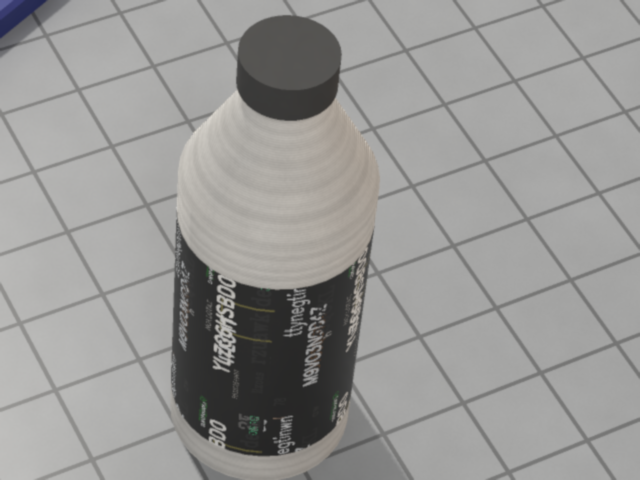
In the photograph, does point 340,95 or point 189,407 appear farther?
point 340,95

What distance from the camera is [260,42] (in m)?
0.658

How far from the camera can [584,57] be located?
912 mm

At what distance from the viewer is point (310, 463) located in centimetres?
77.5

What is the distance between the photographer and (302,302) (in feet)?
2.293

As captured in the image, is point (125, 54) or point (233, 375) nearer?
point (233, 375)

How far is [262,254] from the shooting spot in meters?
0.679

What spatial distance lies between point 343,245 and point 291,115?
2.02 inches

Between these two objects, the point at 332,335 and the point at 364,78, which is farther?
the point at 364,78

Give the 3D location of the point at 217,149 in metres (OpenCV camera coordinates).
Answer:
(-0.030, -0.027, 0.677)

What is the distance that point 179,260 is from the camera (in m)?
0.715

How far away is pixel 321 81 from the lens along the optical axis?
2.133ft

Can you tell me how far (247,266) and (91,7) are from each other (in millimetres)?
256

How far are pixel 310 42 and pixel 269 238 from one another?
0.060m

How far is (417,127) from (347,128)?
0.667 ft

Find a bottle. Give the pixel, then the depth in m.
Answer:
(271, 260), 0.681 m

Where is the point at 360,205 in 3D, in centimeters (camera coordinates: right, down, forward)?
(1.2, -1.0, 68.6)

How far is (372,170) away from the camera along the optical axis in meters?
0.695
